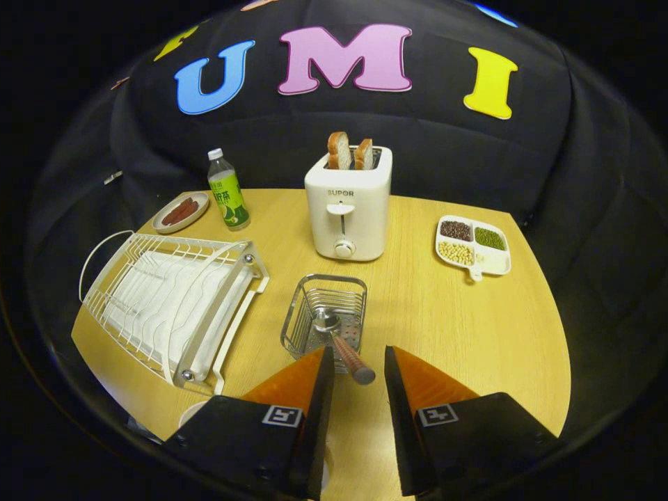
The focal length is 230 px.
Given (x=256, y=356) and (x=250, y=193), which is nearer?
(x=256, y=356)

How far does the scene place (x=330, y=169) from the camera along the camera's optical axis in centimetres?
35.3

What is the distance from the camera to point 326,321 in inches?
10.85

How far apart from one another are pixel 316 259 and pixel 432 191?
1.584ft

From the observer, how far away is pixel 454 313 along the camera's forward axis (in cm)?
28.7

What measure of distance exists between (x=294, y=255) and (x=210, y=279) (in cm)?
16.9

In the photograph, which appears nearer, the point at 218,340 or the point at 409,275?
the point at 218,340

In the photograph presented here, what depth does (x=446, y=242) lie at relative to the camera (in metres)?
0.39

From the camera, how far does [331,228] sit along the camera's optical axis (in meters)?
0.35

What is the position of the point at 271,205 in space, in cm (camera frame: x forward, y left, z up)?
(57.6, 16.8, 13.5)

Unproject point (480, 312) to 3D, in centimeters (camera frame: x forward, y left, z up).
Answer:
(27.9, -21.7, -10.7)

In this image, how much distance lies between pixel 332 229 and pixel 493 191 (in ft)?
2.03

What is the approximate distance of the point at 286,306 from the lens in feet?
1.09

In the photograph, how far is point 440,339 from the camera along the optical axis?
26.0cm

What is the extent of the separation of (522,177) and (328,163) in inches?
26.58

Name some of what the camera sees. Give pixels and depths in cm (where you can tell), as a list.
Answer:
- spoon [340,340]
- white toaster [348,209]: 30.9 cm
- green-labelled bottle [228,191]: 43.0 cm
- wire basket [324,314]
- white wire dish rack [172,305]
- white plate [191,413]

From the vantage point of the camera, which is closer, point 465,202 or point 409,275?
point 409,275

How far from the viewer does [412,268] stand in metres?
0.37
